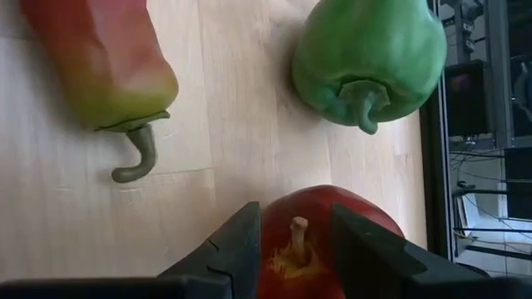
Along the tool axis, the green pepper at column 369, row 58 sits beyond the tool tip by 5.0 cm.
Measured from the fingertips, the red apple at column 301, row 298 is 3.2 cm away.
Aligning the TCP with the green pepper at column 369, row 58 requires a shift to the right.
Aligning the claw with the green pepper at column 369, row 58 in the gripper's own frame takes 3.8 cm to the right and 5.4 cm up.
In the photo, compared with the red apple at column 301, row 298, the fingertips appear higher.
